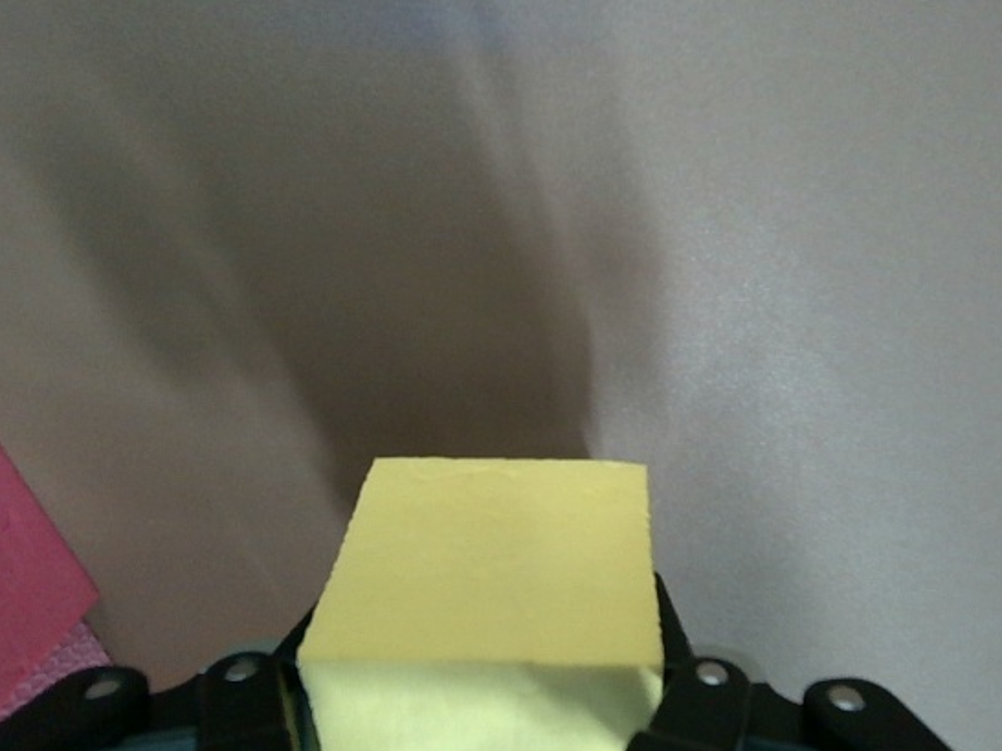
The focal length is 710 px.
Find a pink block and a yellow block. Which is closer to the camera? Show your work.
Pink block: at (22, 590), depth ≈ 19.7 cm
Yellow block: at (479, 652), depth ≈ 10.9 cm
Compare the depths: 10.9 < 19.7
Closer: yellow block
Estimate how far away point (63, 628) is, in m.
0.206
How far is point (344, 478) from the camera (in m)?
0.202
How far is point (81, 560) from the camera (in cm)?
21.6
